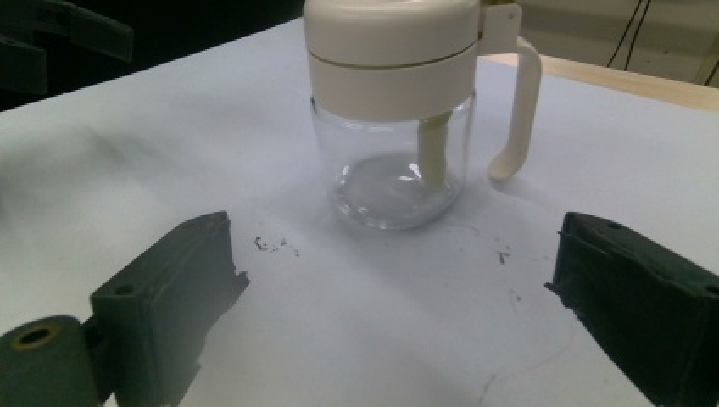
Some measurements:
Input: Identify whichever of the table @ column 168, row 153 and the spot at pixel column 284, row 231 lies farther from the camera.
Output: the table @ column 168, row 153
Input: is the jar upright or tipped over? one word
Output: upright
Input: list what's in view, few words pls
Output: glass jar with cream lid and handle, white tabletop, dark gripper fingers, cables
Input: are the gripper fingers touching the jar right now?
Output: no, they're clear of it
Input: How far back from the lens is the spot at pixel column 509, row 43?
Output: 169 mm
